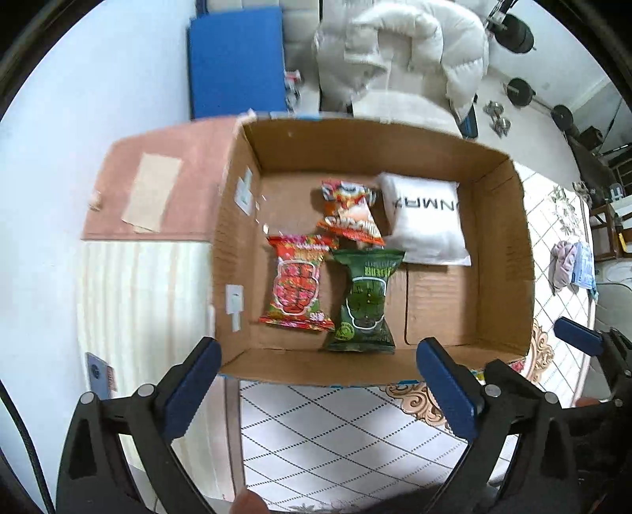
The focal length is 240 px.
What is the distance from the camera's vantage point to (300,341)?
290 mm

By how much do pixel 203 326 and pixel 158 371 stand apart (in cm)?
11.8

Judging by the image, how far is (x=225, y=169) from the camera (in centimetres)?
20.8

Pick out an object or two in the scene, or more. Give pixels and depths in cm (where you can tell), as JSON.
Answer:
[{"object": "blue panel", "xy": [237, 59]}, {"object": "orange snack bag", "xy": [349, 211], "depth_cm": 25.3}, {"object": "white puffy jacket", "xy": [426, 53]}, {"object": "white pillow pack", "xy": [425, 222], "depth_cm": 25.0}, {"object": "blue cloth", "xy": [584, 266]}, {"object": "green snack bag", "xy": [365, 301], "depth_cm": 25.7}]

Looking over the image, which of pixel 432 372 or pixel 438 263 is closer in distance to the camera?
pixel 432 372

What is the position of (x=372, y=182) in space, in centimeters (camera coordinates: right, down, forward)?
(7.6, -11.7, 31.3)

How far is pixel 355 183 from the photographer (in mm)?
314

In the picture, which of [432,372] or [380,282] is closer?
[432,372]

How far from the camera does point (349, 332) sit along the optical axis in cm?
26.5

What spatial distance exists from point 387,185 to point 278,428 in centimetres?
35.3

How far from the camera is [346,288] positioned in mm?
295

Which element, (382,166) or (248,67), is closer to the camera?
(382,166)

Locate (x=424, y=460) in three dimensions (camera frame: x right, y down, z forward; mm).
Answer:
(176, 316, 276)

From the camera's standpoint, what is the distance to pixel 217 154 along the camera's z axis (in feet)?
1.071

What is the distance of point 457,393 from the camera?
0.224 feet

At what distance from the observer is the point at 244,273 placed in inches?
10.55

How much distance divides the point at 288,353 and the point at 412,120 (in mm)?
803

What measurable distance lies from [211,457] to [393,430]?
0.290 meters
